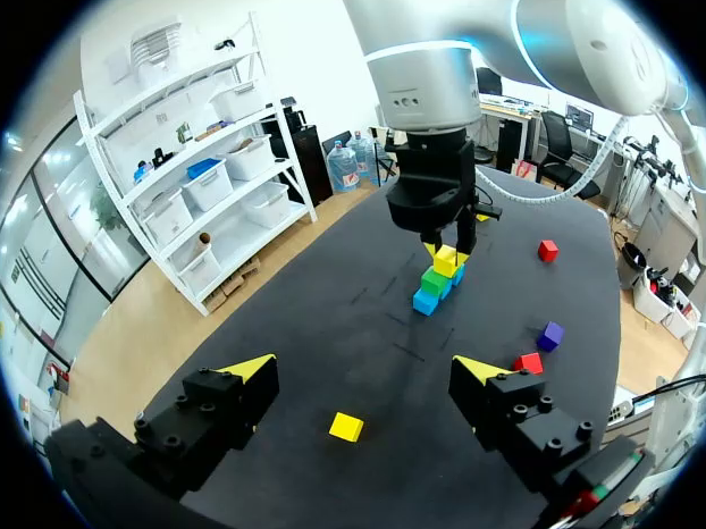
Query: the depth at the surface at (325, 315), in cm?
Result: around 39.0 centimeters
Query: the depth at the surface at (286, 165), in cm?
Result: around 150.0 centimeters
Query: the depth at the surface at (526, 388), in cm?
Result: around 5.6 centimeters
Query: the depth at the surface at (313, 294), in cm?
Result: around 42.7 centimeters
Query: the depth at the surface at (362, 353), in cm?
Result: around 33.1 centimeters
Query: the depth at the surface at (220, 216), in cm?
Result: around 168.9 centimeters
